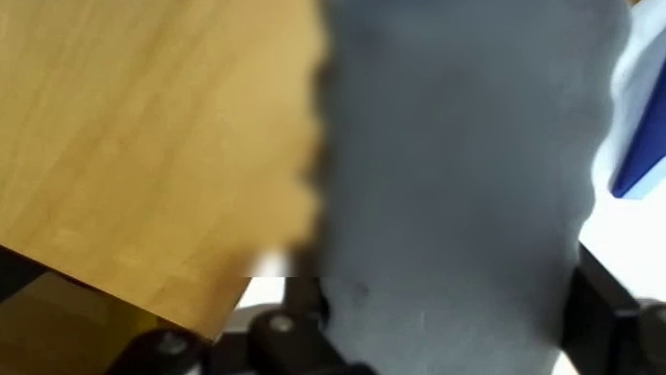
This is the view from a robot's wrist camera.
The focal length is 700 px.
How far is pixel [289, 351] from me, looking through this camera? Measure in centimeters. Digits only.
11.4
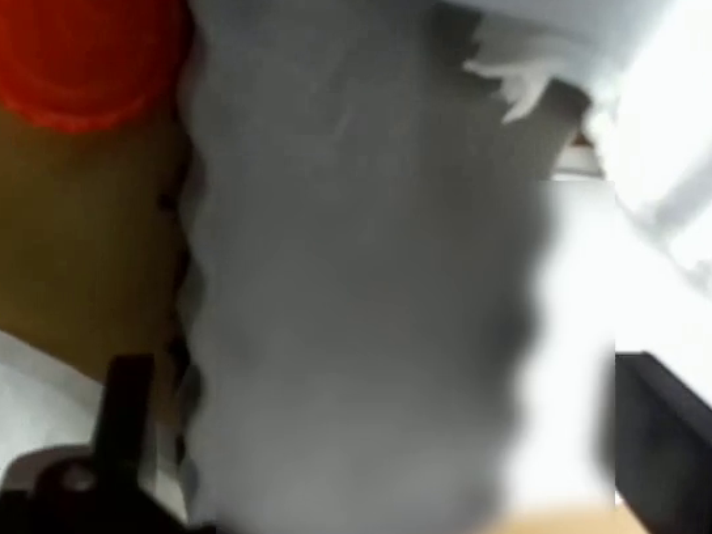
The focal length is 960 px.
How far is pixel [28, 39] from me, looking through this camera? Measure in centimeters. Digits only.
13.3
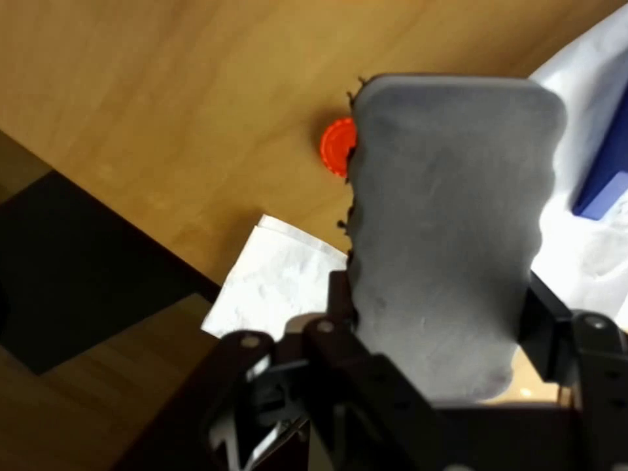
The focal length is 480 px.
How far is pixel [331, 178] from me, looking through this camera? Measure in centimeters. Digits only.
26.8
